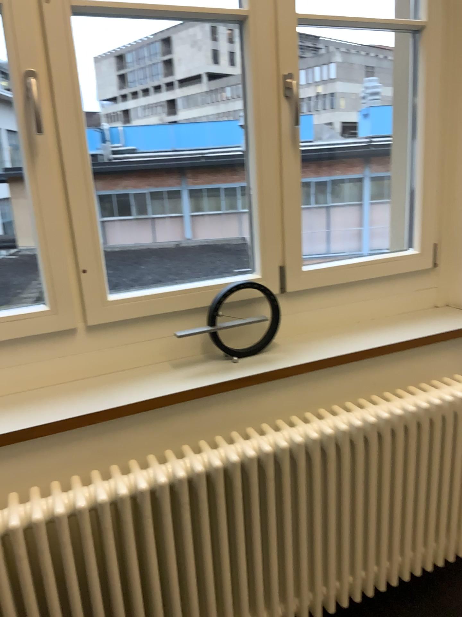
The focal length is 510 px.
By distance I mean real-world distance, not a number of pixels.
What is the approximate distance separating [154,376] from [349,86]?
160cm

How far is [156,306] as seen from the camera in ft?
4.84

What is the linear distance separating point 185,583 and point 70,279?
0.83 meters

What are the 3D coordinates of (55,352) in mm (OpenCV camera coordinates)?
(-474, 136, 1397)

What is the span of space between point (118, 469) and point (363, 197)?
158 cm

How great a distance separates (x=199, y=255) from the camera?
4.14 m

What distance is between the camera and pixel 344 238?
2.47m

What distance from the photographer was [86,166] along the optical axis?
1.33 meters

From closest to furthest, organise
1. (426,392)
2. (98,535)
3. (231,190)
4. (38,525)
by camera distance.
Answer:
(38,525) < (98,535) < (426,392) < (231,190)

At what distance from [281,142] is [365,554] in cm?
126

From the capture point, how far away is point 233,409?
1.42 metres

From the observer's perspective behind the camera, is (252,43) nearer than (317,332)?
Yes

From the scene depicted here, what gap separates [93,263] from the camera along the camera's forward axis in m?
1.37

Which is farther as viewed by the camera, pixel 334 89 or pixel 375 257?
pixel 334 89

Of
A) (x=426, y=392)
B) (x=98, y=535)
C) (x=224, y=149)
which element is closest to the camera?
(x=98, y=535)

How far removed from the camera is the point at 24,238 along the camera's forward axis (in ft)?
8.84

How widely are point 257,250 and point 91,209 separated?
0.51 m

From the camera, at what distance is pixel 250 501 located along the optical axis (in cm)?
135

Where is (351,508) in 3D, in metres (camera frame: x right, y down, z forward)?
(0.35, 0.59, 1.48)

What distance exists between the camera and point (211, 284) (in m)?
1.52

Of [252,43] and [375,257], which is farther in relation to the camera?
[375,257]

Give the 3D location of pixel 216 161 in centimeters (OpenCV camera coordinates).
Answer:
(-9, -95, 350)

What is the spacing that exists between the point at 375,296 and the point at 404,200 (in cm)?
36
